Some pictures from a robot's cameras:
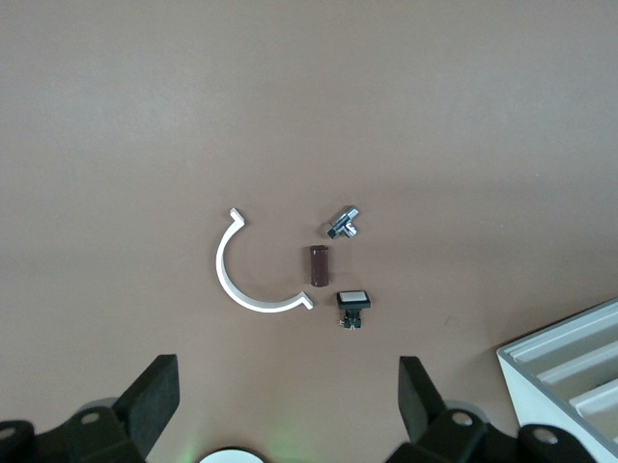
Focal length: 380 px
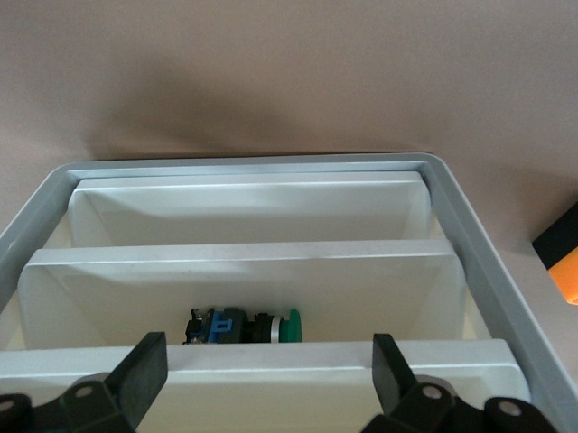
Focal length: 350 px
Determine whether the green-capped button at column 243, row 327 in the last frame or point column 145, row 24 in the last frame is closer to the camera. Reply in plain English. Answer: Depth-wise, of the green-capped button at column 243, row 327 in the last frame and point column 145, row 24 in the last frame, the nearer is point column 145, row 24 in the last frame.
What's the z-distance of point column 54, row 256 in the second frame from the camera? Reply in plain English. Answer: The distance between the camera and point column 54, row 256 in the second frame comes out to 203 millimetres.
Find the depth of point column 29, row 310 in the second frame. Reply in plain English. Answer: The range from the camera to point column 29, row 310 in the second frame is 198 millimetres.
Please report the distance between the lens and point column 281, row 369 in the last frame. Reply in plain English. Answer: Looking through the camera, point column 281, row 369 in the last frame is about 156 millimetres away.
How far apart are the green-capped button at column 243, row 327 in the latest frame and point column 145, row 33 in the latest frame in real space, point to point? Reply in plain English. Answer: The distance of the green-capped button at column 243, row 327 in the latest frame from point column 145, row 33 in the latest frame is about 196 millimetres.
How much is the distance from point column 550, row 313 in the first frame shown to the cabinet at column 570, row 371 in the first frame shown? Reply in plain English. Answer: distance from point column 550, row 313 in the first frame shown to the cabinet at column 570, row 371 in the first frame shown is roughly 113 millimetres
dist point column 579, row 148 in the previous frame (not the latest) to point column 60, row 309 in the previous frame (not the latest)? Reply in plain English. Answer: distance from point column 579, row 148 in the previous frame (not the latest) to point column 60, row 309 in the previous frame (not the latest) is roughly 870 millimetres
